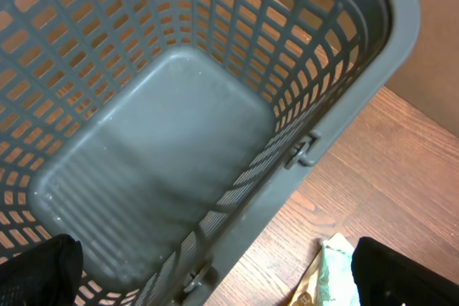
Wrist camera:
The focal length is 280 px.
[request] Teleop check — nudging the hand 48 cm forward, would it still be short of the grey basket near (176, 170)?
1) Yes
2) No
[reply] 2) No
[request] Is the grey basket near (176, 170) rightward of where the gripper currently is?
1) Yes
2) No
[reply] 2) No
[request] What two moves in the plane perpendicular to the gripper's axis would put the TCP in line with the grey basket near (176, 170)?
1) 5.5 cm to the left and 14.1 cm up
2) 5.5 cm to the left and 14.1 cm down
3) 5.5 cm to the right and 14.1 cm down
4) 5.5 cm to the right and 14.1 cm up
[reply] 2) 5.5 cm to the left and 14.1 cm down
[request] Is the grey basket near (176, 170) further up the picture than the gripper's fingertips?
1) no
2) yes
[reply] 2) yes
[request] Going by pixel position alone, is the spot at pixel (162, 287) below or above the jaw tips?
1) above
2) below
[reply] 2) below
